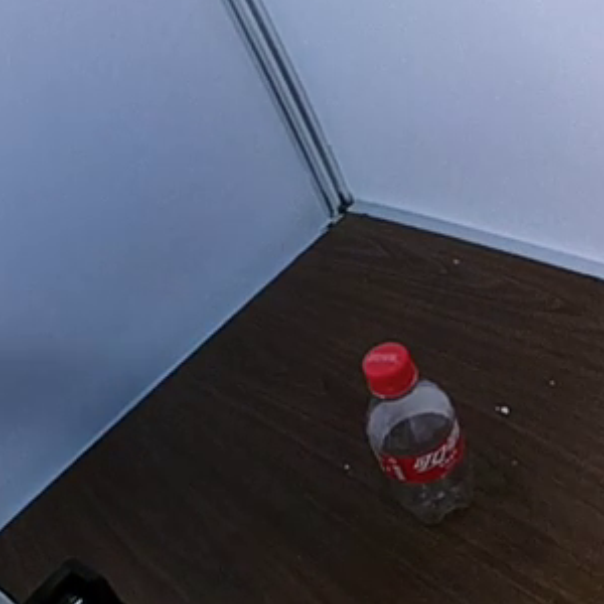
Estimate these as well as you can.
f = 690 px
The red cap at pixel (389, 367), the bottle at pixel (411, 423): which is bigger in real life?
bottle
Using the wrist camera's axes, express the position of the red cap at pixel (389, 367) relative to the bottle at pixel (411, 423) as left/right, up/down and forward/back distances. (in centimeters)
2.0 left, 3.7 up, 1.9 back
